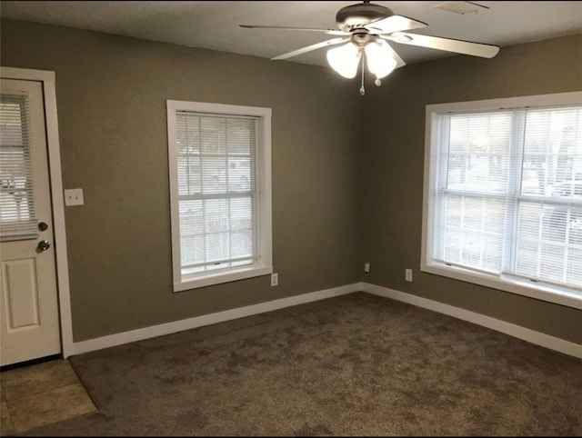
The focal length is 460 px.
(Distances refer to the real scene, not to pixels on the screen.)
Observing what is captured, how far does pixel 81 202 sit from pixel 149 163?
58 cm

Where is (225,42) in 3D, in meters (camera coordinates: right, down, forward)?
(-0.49, -1.34, 3.48)

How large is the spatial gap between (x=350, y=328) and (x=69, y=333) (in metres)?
2.18

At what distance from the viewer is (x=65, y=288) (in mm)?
3277

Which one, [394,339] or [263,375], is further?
[394,339]

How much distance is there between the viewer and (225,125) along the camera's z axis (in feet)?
12.9

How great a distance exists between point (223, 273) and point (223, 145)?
112 centimetres

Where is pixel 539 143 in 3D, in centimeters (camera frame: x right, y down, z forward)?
(189, -58, 349)

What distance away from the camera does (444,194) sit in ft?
13.8

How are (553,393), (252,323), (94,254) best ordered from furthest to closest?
(252,323), (94,254), (553,393)

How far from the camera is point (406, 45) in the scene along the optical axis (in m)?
3.55

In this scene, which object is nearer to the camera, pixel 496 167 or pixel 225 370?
pixel 225 370

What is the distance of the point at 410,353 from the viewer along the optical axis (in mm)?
3383

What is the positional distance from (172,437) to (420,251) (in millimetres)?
2858

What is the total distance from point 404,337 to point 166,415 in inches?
77.2

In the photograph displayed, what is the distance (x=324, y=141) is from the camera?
4.50 m

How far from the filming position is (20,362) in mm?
3188

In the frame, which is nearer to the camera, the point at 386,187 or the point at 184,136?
the point at 184,136

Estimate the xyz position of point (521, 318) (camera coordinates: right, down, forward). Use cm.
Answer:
(184, 80, 367)

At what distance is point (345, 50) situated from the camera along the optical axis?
2.43 metres

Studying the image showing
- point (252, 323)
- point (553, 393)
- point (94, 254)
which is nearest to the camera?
point (553, 393)

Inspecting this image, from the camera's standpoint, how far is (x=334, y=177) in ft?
15.2

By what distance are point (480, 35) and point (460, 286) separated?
6.85ft
